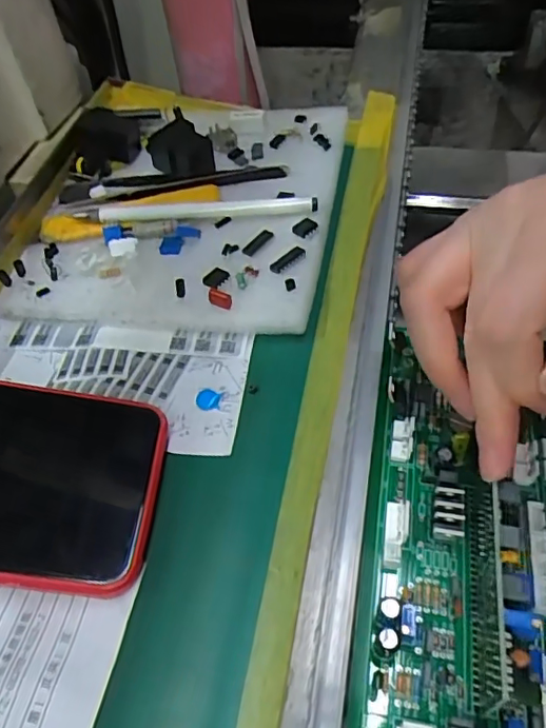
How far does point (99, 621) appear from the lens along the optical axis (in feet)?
0.661

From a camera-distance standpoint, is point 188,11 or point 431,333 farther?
point 188,11

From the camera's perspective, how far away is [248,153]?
0.354 metres

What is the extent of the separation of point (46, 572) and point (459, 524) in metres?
0.153

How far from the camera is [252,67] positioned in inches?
18.94

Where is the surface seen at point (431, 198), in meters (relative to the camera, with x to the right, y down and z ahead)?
(0.122, -0.127, 0.452)

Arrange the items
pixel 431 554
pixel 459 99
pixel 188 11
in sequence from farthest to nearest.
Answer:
pixel 459 99, pixel 188 11, pixel 431 554

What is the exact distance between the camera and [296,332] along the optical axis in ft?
0.865

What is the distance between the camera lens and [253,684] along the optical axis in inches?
7.08

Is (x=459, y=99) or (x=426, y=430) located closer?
(x=426, y=430)

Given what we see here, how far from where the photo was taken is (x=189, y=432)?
0.814 ft

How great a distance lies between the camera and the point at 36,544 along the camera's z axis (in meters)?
0.202

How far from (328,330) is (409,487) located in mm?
79

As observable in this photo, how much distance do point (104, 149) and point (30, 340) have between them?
0.447 feet

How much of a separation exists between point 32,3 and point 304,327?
0.388 m

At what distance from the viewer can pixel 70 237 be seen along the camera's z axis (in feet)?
1.036

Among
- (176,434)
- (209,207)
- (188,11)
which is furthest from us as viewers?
(188,11)

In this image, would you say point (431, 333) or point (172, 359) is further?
point (172, 359)

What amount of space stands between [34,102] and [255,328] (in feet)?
1.053

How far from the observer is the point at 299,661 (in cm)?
18.7

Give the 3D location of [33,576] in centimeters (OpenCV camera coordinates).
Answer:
(-8.1, 7.2, 19.7)

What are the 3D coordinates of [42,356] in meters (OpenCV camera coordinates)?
(-0.112, -0.004, 0.284)

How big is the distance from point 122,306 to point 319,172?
5.41 inches
